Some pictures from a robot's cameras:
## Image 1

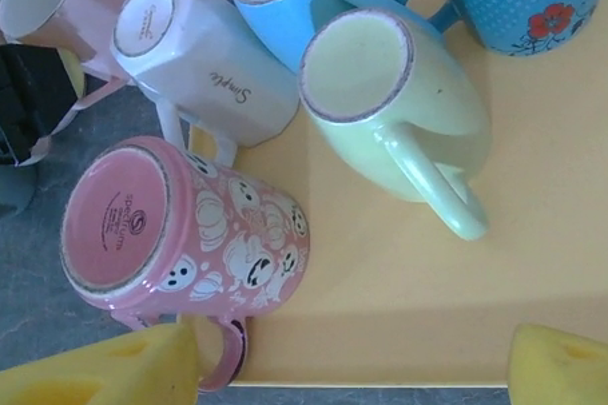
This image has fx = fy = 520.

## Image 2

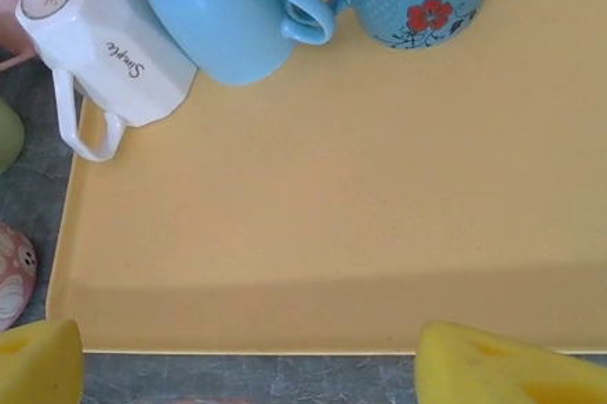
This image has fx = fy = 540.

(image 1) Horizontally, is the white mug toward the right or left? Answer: Left.
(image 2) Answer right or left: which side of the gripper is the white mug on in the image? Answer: Left.
